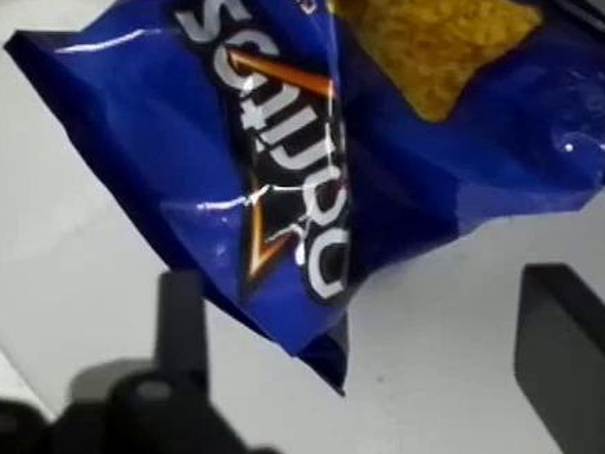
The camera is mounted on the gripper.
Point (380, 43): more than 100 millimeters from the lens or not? Yes
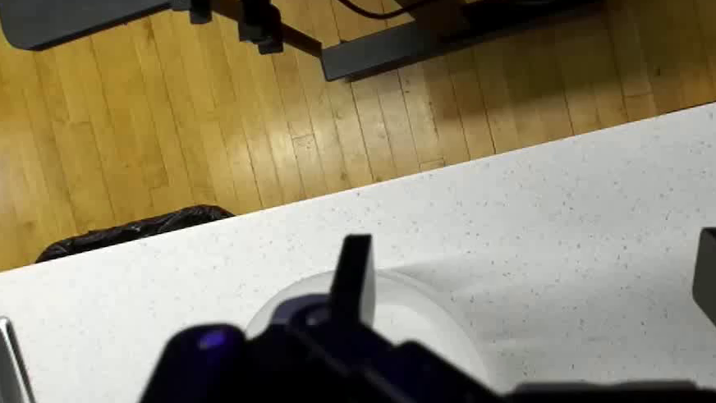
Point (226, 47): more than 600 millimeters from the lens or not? Yes
